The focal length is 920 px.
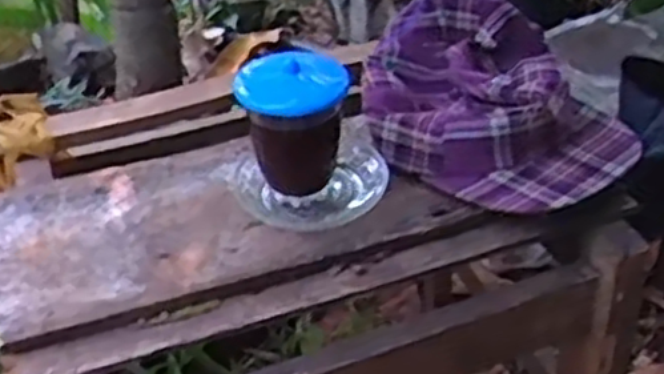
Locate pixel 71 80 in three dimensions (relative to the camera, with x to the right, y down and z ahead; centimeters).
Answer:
(-36.0, -14.7, 129.0)

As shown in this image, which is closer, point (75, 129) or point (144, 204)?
point (144, 204)

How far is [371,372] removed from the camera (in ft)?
2.204

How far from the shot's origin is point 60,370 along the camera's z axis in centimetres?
61.3

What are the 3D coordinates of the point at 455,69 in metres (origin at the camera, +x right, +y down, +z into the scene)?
(0.111, -0.105, 0.813)

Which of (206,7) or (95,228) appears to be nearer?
(95,228)

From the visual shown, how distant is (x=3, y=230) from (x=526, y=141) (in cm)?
40.9

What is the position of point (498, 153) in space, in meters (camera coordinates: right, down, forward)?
(0.133, -0.027, 0.727)

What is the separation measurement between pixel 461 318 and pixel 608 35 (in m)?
1.241

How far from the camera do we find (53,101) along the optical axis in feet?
4.071

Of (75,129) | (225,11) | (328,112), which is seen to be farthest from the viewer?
(225,11)

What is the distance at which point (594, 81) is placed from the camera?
1705 millimetres

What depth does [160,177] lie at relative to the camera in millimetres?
751

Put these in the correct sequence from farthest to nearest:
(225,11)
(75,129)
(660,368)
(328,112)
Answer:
(225,11), (660,368), (75,129), (328,112)

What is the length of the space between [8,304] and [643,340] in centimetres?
88.6

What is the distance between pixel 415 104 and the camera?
806 mm

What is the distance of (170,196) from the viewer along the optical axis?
730 mm

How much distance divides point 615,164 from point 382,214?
0.198 meters

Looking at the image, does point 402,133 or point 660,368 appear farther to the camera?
point 660,368

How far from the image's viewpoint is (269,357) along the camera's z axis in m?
1.158

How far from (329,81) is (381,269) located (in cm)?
14.5

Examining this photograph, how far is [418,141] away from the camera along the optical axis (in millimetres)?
740

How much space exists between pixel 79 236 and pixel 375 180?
23.1 cm
